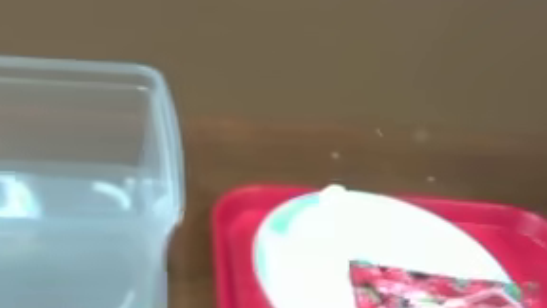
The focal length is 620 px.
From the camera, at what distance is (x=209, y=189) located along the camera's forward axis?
0.517 m

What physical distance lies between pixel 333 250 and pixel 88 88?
0.214 m

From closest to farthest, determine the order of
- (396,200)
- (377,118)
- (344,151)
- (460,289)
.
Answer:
(460,289)
(396,200)
(344,151)
(377,118)

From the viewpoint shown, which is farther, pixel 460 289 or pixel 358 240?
pixel 358 240

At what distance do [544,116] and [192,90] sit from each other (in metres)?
0.386

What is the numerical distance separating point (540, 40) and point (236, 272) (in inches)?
16.28

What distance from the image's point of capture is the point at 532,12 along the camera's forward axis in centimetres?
63.7

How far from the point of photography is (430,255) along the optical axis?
0.471 metres

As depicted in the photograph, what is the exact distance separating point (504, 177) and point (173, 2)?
1.173ft

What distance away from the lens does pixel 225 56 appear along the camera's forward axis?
597mm

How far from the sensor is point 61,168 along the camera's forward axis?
1.558 ft

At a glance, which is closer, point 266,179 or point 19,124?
point 19,124

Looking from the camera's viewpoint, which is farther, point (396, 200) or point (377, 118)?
point (377, 118)

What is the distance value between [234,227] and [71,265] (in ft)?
0.567

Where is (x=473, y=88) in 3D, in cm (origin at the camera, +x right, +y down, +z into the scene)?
(20.4, -6.7, 67.2)

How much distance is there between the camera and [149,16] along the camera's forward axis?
56.2cm

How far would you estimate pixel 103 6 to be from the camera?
549 millimetres

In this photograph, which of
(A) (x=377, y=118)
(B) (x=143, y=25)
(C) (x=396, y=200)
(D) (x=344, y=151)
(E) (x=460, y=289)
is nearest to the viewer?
(E) (x=460, y=289)

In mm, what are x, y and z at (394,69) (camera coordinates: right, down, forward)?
(118, -84, 642)

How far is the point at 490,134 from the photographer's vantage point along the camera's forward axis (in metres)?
0.697

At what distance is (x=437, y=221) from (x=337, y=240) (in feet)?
0.298

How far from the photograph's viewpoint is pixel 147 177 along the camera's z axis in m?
0.462

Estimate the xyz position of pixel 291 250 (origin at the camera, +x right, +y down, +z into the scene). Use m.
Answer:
(0.012, 0.068, 0.439)
